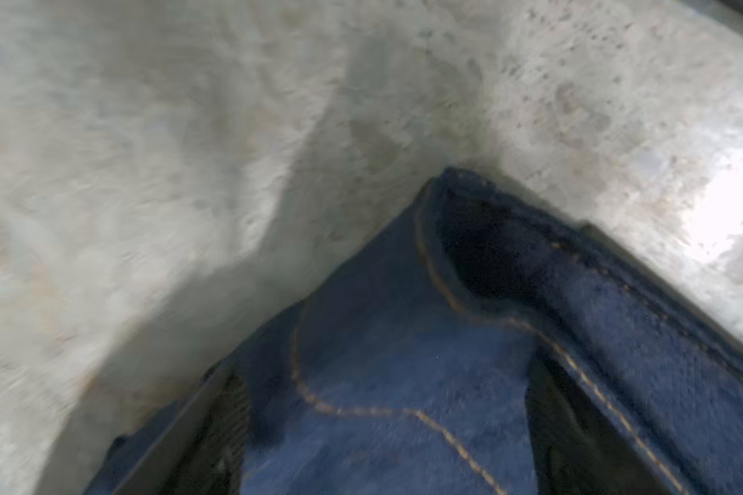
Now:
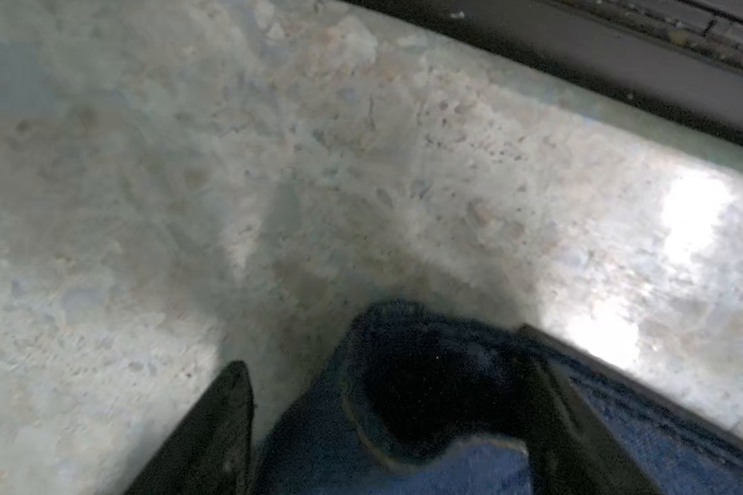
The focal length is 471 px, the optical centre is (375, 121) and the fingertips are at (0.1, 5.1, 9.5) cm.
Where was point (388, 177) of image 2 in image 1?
[483, 48]
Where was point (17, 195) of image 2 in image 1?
[117, 14]
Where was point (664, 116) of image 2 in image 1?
out of view
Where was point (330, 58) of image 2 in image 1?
out of view
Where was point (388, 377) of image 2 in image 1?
[455, 236]
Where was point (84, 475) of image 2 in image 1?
[134, 303]
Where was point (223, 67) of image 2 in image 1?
out of view
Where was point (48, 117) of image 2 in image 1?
out of view
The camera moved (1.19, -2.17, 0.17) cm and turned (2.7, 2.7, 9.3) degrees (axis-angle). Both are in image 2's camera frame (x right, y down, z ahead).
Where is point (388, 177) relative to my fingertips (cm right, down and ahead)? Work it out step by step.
In image 1: (483, 48)
Lens distortion: small
With the camera's turn undone = (483, 48) rotated by (-2.7, -2.7, -9.3) degrees = (448, 57)
Disparity in y = 57 − 177 = -120 px
Pixels from centre = 57 − 121 = -64 px
Depth = (focal length × move down − pixels from centre × move ahead) / disparity = (471 × (-2.17) − (-64) × 0.17) / (-120) = (-1022.07 − (-10.88)) / (-120) = -1011.19 / (-120) = 8.4 cm
Right of the camera = (x − centre x) × depth / focal length = (388 − 375) × 8.4 / 471 = 0.2 cm
Down from the camera = (y − centre y) × depth / focal length = (177 − 121) × 8.4 / 471 = 1.0 cm
From the fingertips = (right, down, depth) − fingertips = (0.2, 1.0, 8.4) − (0.1, 5.1, 9.5) = (0.1, -4.1, -1.1) cm
Between the fingers? no
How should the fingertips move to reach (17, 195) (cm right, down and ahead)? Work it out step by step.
In image 1: (117, 14)
Lens distortion: small, but non-square pixels can throw off triangulation
Depth ≈ 9.8 cm
Right of the camera ≈ -7.5 cm
Down from the camera ≈ 1.4 cm
From the fingertips = (right, down, depth) − fingertips = (-7.5, 1.4, 9.8) − (0.1, 5.1, 9.5) = (-7.6, -3.7, 0.3) cm
Between the fingers? no
